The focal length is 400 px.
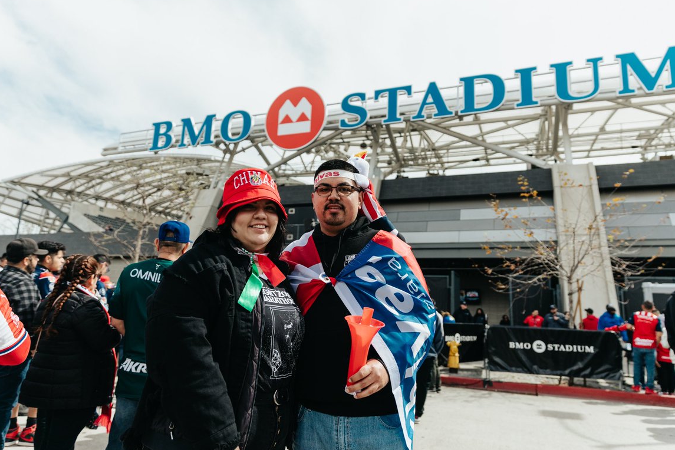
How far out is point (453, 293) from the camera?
595 inches

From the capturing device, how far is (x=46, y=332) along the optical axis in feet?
9.81

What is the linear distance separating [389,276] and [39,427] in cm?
282

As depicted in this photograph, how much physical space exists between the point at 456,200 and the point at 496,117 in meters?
5.60

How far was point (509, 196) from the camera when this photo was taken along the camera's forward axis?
17.3 m

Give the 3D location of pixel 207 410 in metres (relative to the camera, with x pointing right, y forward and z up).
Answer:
(-0.48, 1.47, -0.68)

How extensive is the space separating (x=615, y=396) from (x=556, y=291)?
7.90m

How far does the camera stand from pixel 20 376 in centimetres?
374

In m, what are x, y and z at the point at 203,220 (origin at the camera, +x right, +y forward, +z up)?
(-6.97, 20.92, 0.25)

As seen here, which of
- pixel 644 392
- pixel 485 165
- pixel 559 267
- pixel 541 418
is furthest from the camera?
pixel 485 165

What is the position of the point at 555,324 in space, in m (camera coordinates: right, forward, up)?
(6.16, 11.33, -2.80)

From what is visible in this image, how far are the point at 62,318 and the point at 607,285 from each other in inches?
619

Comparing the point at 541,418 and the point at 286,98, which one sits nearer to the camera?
the point at 541,418

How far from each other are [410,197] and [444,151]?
9.13m

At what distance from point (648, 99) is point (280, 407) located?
22608mm

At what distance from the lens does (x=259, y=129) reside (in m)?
21.6

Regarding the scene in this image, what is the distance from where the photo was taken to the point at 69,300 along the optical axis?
311 centimetres

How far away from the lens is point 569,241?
13916mm

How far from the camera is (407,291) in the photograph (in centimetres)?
215

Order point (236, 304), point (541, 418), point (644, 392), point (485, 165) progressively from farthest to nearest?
point (485, 165) → point (644, 392) → point (541, 418) → point (236, 304)

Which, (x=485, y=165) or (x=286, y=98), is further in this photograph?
(x=485, y=165)

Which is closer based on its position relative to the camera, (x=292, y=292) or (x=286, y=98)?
(x=292, y=292)

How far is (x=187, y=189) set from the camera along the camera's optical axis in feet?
97.5
